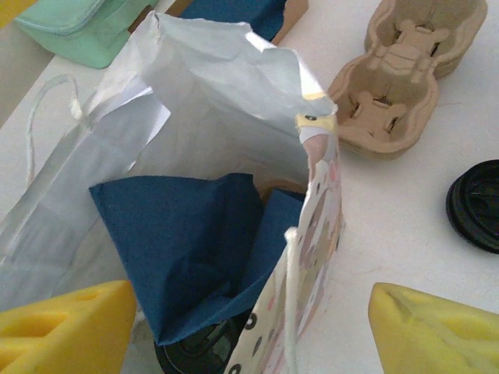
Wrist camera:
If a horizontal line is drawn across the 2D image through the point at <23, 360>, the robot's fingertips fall above it.
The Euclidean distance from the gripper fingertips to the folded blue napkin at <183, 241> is 11.0 cm.
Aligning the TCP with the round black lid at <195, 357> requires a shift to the left.
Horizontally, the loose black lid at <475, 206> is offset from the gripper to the right.
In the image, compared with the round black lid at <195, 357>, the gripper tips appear higher.
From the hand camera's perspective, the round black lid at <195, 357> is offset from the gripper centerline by 14.3 cm down.
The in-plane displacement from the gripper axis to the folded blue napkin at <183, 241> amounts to 4.3 cm left and 4.7 cm down.
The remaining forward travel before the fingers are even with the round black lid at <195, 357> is 7.6 cm.
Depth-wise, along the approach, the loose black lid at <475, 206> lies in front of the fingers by 19.2 cm.
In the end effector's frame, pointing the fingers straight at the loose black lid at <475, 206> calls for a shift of 22.2 cm right and 8.0 cm down.
